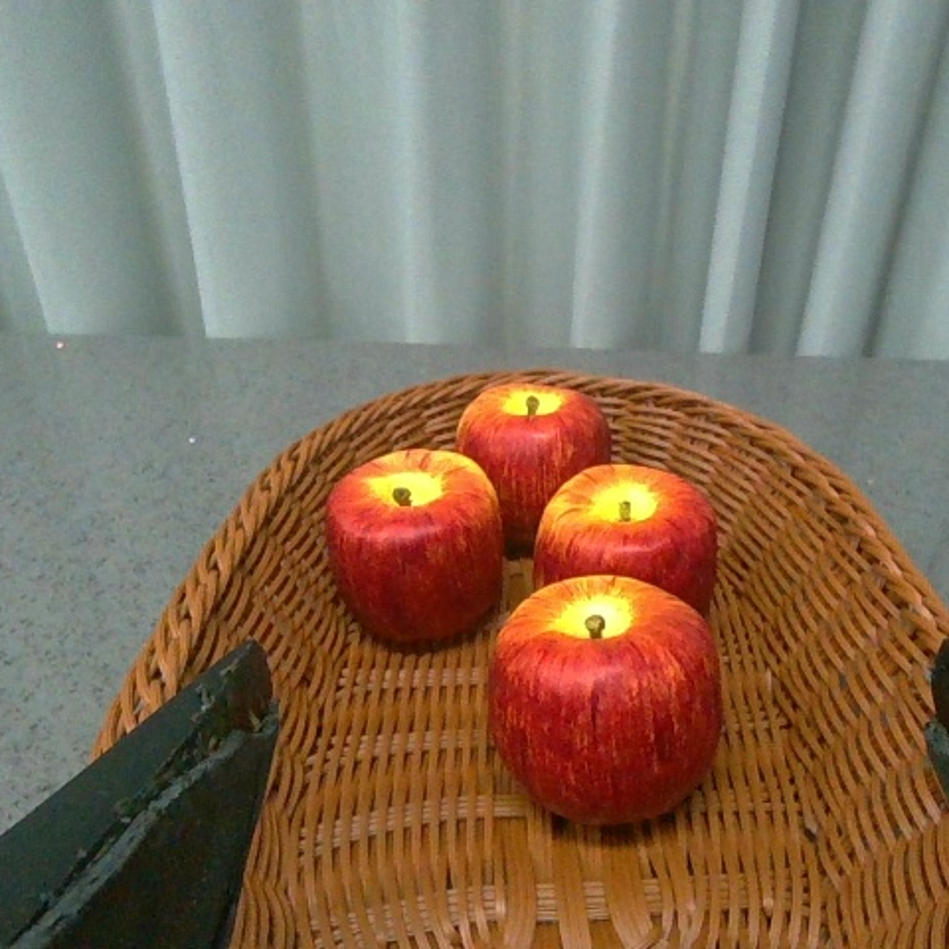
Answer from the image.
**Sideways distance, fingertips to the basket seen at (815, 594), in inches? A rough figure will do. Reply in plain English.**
The off-center distance of the basket seen at (815, 594) from the gripper centerline is 4 in to the right.

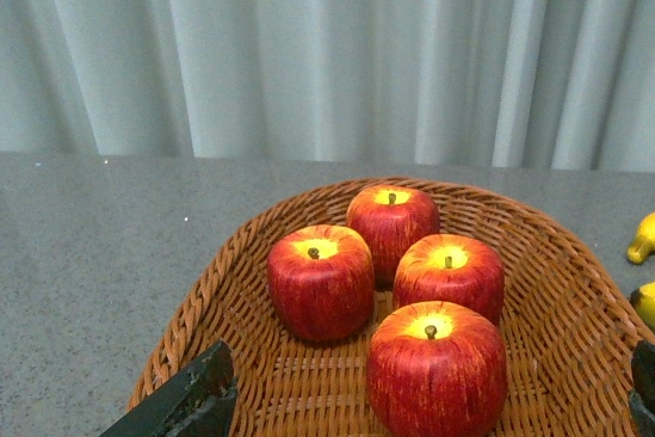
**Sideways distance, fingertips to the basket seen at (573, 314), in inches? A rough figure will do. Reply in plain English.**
The off-center distance of the basket seen at (573, 314) from the gripper centerline is 4 in to the right.

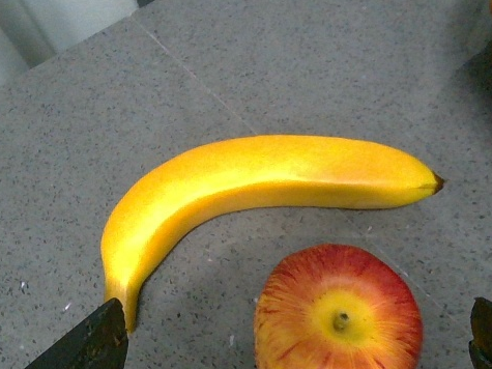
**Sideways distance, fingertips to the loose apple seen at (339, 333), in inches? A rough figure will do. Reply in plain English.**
The off-center distance of the loose apple seen at (339, 333) from the gripper centerline is 1 in to the right.

